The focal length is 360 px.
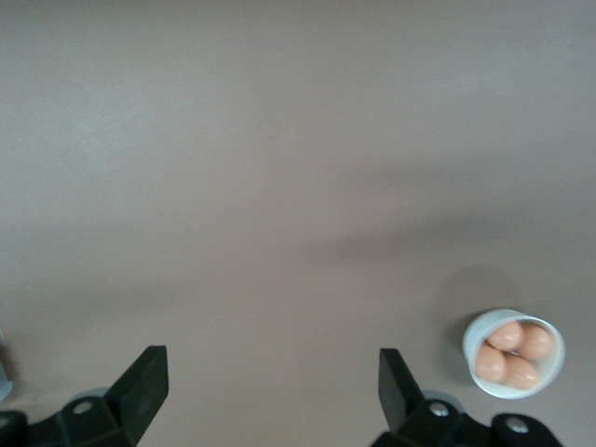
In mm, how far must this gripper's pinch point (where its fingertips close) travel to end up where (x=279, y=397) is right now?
392

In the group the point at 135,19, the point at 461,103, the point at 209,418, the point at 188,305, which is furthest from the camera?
the point at 209,418

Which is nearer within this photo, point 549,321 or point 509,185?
point 509,185

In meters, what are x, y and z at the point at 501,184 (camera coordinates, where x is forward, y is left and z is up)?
(0.447, -0.251, 0.050)

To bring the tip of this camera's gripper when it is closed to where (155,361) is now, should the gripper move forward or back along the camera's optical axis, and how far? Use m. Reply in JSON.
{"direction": "back", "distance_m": 0.028}

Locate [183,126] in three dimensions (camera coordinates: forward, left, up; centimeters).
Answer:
(41.7, 13.5, 11.5)

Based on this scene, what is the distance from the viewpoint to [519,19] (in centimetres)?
40.3

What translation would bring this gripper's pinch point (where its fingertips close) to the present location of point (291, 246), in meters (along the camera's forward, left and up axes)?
(0.293, 0.000, 0.033)

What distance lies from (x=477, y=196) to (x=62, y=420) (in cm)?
46.2

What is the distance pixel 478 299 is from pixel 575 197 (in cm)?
17.7

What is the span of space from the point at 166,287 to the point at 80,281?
0.109 m

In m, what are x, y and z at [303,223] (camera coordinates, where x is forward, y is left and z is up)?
(0.450, -0.004, 0.001)

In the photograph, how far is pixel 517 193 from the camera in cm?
45.0

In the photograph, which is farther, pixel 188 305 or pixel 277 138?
pixel 188 305

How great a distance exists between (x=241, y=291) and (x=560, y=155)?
1.424 ft

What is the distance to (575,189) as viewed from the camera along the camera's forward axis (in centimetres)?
45.2

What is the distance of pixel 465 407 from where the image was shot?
1.714ft

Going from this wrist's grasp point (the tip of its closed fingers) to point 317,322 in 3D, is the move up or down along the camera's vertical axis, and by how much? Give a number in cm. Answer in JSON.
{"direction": "down", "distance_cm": 7.1}

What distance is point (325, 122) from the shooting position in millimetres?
422

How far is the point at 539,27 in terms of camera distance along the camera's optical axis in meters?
0.406

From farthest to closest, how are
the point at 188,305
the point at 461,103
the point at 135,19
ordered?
the point at 188,305 → the point at 461,103 → the point at 135,19

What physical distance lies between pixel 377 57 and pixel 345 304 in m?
0.305

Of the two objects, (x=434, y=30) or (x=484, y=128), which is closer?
(x=434, y=30)

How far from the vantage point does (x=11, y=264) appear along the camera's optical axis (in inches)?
17.68

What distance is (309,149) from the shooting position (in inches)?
16.88

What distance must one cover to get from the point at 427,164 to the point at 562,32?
0.207 meters

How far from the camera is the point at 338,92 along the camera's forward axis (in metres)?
0.415
